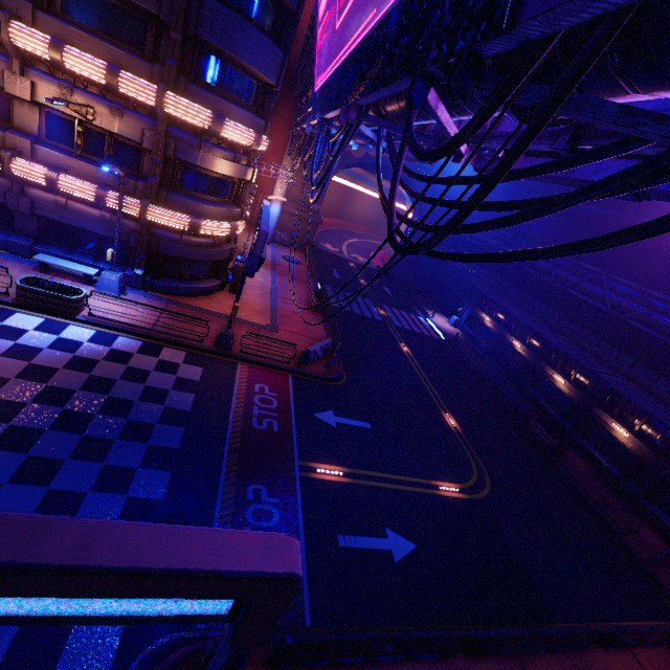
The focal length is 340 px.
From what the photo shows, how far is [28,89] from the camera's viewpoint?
13391mm

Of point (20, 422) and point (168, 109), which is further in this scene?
point (168, 109)

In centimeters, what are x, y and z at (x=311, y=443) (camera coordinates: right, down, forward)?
(-96, 441, 1362)

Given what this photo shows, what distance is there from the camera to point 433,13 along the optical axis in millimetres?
3418

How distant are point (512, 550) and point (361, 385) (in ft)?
31.9

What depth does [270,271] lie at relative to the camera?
28.7 meters

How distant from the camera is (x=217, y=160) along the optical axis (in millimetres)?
16234

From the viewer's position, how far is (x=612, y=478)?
20.2 metres

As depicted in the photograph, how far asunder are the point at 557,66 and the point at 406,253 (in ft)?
6.98

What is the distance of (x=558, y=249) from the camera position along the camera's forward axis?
321cm

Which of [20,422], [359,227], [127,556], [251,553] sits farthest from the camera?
[359,227]

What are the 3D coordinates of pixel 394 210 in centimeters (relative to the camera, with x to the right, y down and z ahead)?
(87, -183, 495)

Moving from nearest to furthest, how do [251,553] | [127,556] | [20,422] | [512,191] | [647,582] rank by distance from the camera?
[127,556], [251,553], [20,422], [647,582], [512,191]

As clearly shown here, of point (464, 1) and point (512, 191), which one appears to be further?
point (512, 191)

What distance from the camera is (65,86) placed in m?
13.5

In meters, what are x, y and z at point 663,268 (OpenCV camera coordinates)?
(29.64, -6.00, 30.25)

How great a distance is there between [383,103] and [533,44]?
5.92 meters

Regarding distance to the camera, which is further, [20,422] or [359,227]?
[359,227]

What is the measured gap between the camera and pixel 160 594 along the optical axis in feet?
6.27

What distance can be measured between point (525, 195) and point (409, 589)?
40.0m

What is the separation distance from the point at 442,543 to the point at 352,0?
15.6m

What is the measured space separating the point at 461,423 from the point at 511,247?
64.4 feet

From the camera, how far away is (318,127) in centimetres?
1252
